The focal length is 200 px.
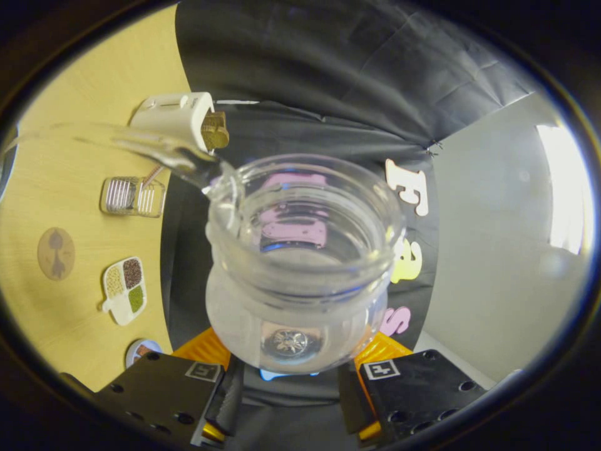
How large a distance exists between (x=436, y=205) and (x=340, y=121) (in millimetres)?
797

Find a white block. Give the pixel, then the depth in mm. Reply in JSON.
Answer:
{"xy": [178, 116], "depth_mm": 285}

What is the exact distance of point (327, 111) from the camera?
0.846 meters

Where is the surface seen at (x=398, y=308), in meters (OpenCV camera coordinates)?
(0.510, 0.482, 0.891)

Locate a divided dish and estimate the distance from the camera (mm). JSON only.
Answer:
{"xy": [124, 289], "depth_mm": 291}

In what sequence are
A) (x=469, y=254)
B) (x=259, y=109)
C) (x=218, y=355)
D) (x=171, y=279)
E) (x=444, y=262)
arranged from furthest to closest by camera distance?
(x=444, y=262) > (x=469, y=254) > (x=259, y=109) > (x=171, y=279) > (x=218, y=355)

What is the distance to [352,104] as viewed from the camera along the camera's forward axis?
79.1 centimetres

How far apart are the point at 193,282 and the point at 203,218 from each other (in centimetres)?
27.0

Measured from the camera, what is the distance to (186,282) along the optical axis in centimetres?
63.0

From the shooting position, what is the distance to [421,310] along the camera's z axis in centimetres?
94.2

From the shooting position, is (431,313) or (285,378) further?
(431,313)

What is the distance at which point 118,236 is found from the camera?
0.982 ft

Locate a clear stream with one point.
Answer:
(139, 143)

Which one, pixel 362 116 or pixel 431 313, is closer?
pixel 362 116

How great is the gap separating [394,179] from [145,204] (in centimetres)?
105.4

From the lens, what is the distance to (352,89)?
68.3 centimetres

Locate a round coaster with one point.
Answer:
[56,254]

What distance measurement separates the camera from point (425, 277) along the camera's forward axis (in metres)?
0.970

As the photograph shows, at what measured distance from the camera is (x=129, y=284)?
0.312m

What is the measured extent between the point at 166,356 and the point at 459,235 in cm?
146.2

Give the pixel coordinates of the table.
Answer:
[77, 300]

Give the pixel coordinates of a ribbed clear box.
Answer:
[133, 196]

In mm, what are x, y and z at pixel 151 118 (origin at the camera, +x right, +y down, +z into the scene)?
(-290, -250, 268)
